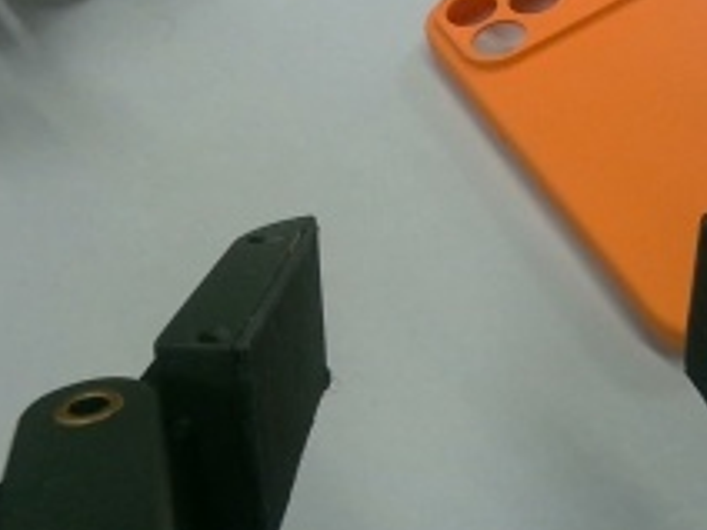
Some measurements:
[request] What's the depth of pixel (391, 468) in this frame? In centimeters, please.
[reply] about 17 cm
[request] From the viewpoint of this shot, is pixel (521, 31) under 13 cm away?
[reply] no
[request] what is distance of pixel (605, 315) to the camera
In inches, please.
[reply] about 7 in
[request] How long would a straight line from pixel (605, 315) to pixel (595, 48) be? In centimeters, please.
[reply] about 8 cm
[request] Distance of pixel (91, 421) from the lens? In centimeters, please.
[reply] about 7 cm
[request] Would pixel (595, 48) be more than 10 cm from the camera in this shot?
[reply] yes
